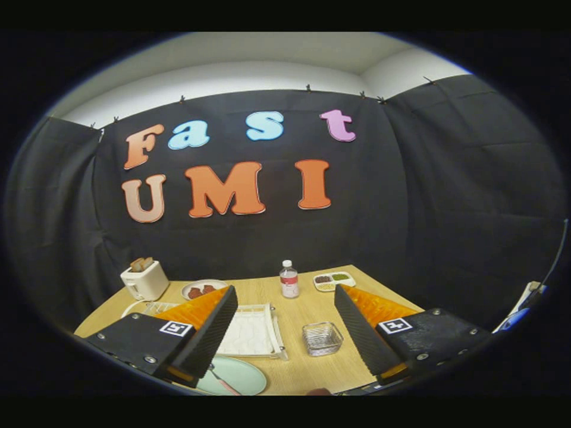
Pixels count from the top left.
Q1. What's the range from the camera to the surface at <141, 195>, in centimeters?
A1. Approximately 73.0cm.

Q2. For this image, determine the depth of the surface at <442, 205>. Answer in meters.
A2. Approximately 0.692m.

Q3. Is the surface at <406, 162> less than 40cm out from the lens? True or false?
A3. False.

